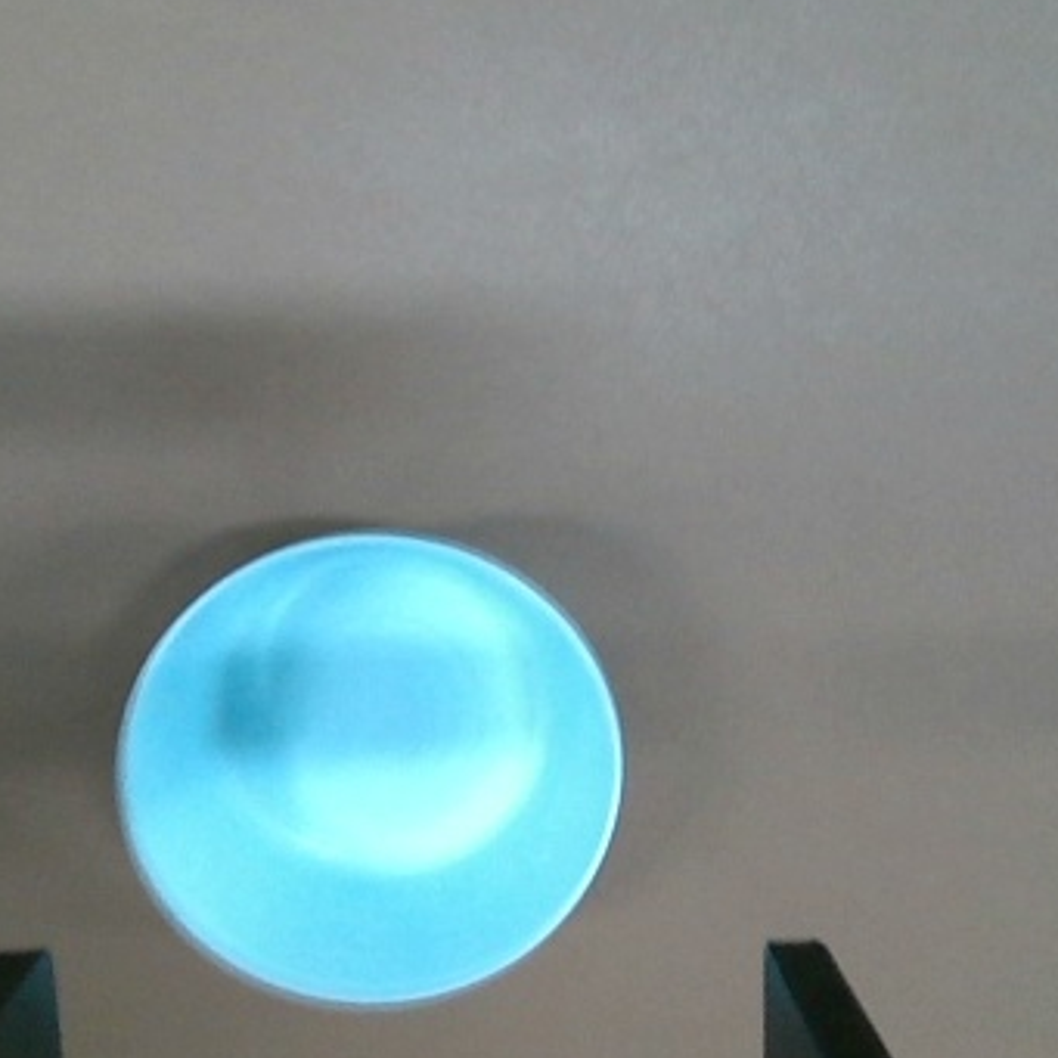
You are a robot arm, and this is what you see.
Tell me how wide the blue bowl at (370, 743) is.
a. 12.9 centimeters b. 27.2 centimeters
a
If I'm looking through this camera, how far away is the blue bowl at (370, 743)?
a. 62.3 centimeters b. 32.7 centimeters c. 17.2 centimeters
b
